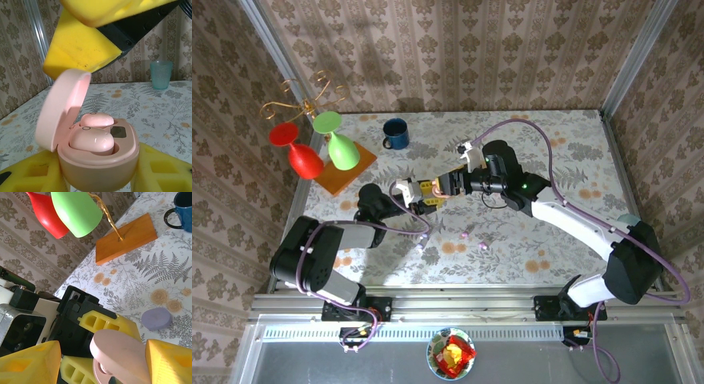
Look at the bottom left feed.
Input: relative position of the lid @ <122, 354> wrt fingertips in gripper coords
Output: right 1.1 cm, down 0.4 cm, back 0.2 cm
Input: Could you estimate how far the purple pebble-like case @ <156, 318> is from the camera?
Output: 31.4 cm
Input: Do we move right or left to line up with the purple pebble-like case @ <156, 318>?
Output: right
